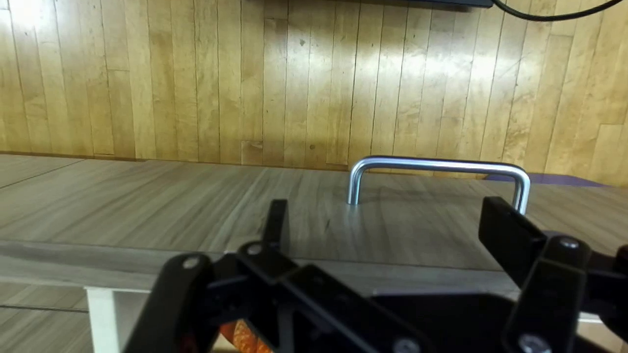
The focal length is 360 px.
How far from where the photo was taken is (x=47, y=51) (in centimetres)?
87.0

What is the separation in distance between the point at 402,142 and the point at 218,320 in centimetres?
83.7

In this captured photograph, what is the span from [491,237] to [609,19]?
1016 mm

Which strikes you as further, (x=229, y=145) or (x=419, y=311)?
(x=229, y=145)

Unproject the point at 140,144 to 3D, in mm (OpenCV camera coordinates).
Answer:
(-445, -80, 909)

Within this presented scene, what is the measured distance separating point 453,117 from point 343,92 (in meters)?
0.280

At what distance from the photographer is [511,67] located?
2.864 ft

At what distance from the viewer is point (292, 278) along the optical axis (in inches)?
3.71

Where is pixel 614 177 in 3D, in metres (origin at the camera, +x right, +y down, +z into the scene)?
(0.768, 0.002, 0.927)

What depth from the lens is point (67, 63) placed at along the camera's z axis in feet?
2.872

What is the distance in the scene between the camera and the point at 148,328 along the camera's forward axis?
8.4 centimetres

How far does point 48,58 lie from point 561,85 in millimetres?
1248

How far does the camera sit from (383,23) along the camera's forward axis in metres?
0.859

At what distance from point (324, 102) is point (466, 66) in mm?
353

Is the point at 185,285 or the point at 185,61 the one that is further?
the point at 185,61

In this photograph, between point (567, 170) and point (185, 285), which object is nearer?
point (185, 285)

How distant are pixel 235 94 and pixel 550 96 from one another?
30.39 inches

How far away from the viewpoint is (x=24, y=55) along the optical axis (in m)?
0.871

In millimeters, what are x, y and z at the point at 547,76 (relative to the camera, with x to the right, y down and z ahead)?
(563, -243, 876)

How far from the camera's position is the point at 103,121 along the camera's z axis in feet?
2.954

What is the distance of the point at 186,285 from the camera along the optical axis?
0.320 feet
